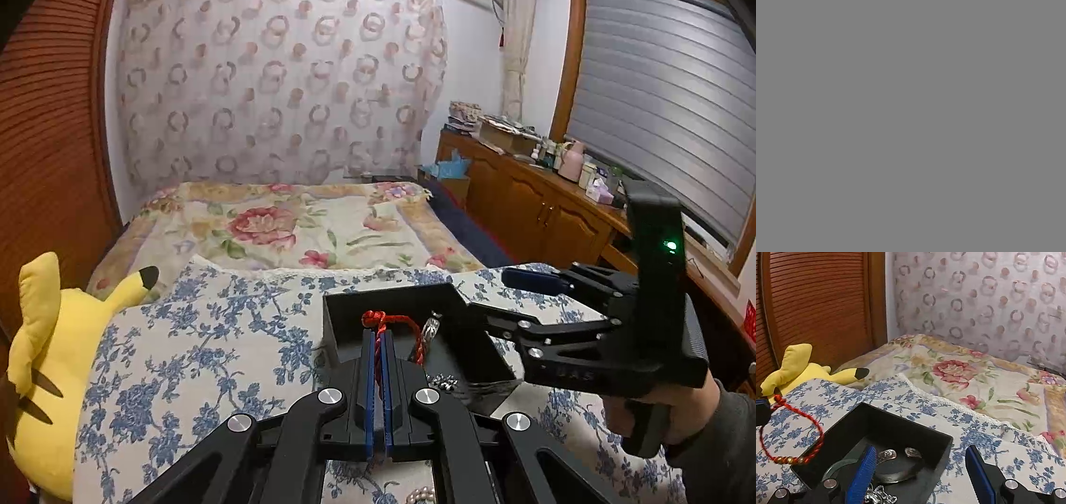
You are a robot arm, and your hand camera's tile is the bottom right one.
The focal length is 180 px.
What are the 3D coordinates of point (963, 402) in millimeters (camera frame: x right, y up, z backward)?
(230, -106, -759)

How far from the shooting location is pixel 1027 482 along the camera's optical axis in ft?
0.539

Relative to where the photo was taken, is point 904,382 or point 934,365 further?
point 934,365

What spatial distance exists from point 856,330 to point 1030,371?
1.220m

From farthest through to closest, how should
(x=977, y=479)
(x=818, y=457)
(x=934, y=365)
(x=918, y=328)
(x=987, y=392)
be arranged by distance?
(x=918, y=328)
(x=934, y=365)
(x=987, y=392)
(x=818, y=457)
(x=977, y=479)

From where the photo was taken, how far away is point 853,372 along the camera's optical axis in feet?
2.238

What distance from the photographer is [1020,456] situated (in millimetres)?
201

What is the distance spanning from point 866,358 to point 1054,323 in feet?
5.844

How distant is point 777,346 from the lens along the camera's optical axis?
677 millimetres

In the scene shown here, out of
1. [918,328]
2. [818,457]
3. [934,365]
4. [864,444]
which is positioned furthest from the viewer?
[918,328]

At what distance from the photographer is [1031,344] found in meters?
1.564

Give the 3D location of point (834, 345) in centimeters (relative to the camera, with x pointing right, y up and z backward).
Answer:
(-47.3, 21.4, -102.7)

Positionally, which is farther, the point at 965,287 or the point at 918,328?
the point at 918,328

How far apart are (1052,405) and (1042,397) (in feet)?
0.256

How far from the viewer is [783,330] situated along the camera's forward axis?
0.688m

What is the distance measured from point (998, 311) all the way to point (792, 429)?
1.920 metres

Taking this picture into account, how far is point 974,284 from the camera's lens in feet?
5.251

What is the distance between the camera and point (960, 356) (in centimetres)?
119.3

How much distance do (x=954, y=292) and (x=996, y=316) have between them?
515 millimetres

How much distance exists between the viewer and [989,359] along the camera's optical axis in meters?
1.150

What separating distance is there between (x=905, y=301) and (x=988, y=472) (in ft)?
7.274

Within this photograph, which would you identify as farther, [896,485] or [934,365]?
[934,365]

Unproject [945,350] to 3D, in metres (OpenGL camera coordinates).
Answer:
(0.242, 0.201, -1.263)
